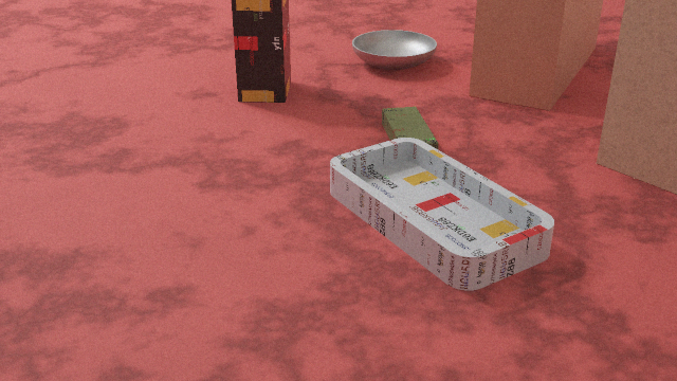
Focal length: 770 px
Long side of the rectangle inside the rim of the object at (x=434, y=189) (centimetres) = 13
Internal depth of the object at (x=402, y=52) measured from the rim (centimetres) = 2
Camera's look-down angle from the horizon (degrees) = 29
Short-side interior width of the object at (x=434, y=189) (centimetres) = 6
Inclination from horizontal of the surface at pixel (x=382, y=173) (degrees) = 2
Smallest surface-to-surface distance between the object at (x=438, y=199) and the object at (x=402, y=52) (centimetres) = 17
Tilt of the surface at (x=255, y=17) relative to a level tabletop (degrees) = 90
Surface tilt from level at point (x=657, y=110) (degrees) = 90
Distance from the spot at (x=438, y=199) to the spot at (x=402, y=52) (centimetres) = 30
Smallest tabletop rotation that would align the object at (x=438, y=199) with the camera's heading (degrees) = 33
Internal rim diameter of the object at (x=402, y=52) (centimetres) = 8
